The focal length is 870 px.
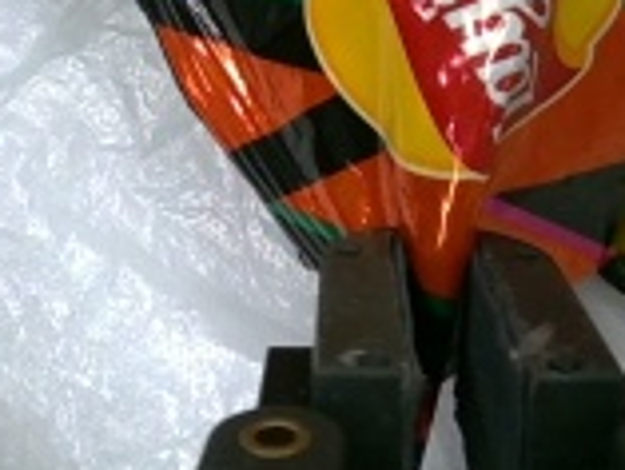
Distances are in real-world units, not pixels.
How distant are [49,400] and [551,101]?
0.088 m

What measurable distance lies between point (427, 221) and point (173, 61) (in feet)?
0.135

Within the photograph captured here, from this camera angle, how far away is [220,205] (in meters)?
0.144

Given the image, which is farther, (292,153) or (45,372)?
(45,372)

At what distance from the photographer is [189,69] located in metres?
0.108

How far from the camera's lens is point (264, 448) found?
0.068m

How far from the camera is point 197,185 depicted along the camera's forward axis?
0.145m

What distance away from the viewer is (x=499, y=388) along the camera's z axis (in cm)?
7.9

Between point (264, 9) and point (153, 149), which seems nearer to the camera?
point (264, 9)

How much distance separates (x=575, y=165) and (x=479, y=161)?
0.018m

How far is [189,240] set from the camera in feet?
0.466

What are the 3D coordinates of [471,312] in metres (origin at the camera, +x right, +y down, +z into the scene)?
(0.017, 0.008, 0.091)

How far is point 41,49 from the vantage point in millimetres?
153

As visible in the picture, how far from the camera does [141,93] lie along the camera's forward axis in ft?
0.493

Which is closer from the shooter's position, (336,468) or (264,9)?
(336,468)

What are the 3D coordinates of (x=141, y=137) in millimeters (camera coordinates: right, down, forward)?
(-29, -17, 148)

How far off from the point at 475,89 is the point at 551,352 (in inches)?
1.08

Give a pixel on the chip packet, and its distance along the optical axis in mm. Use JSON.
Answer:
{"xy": [455, 13], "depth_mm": 85}
